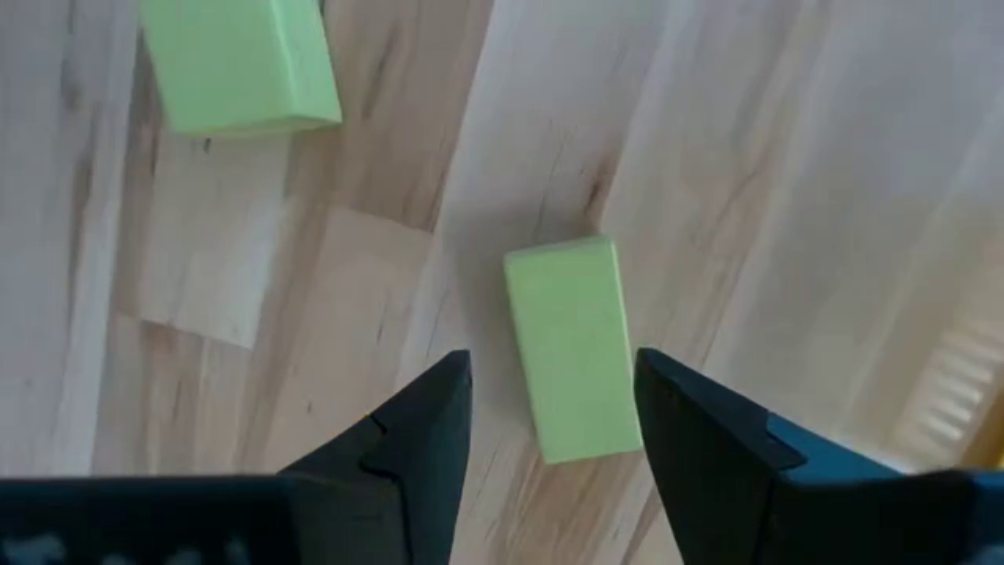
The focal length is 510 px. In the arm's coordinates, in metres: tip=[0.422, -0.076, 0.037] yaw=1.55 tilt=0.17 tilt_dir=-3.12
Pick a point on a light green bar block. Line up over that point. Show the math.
Light green bar block: pixel (573, 369)
Spot straight below the gripper: (551, 333)
Error right in the picture ≈ 0.006 m
Error up in the picture ≈ -0.010 m
Picture right, in the arm's axes = (cos(yaw), sin(yaw)) = (cos(1.55), sin(1.55)) = (0.021, 1.000)
Picture up, in the arm's axes = (-sin(yaw), cos(yaw)) = (-1.000, 0.021)
Move = error right * picture right + error up * picture up = 0.006 * (0.021, 1.000) + (-0.010) * (-1.000, 0.021) = (0.010, 0.006) m
Target = tip + move = (0.422, -0.076) + (0.010, 0.006) = (0.432, -0.070) m
Distance to move = sqrt(0.010^2 + 0.006^2) = 0.012 m
Lined up already (within 0.02 m)? 0.012 < 0.02, so yes
